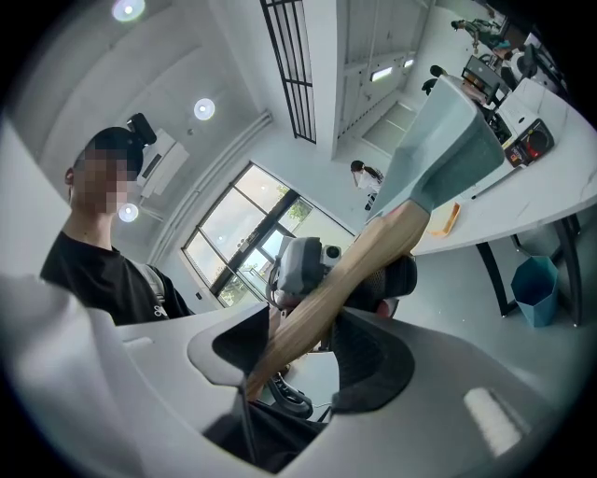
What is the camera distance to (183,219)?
3275mm

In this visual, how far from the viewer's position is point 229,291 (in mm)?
3299

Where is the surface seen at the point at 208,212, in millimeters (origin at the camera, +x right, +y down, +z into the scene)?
(-2710, -719, 3715)

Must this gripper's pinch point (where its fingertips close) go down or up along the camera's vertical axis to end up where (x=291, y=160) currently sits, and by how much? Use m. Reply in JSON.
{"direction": "up", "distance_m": 2.019}

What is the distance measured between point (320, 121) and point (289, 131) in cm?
157.9

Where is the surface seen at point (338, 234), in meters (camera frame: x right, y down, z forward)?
(0.872, -0.043, 3.155)

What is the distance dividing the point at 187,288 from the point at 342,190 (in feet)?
15.469

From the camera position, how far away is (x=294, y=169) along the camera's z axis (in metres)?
3.309

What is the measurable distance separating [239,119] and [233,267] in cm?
417.9

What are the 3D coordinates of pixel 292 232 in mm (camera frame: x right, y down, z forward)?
(-180, -89, 3325)

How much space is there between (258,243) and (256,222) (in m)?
0.533

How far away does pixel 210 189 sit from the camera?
135.09 inches

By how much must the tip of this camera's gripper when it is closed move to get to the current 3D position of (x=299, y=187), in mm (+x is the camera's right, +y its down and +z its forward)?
(4, -1228, 3127)

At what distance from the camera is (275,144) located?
11.458 ft

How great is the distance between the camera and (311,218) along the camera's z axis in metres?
3.302

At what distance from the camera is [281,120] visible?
10.640 feet

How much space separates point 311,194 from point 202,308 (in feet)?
12.900

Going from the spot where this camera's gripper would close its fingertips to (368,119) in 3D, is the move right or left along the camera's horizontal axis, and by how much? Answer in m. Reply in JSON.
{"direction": "right", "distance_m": 2.030}

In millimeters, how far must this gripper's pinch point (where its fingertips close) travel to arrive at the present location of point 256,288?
3413

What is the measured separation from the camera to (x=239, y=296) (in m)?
3.259

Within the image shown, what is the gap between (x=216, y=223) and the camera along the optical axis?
142.69 inches

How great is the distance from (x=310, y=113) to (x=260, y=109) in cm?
178.3
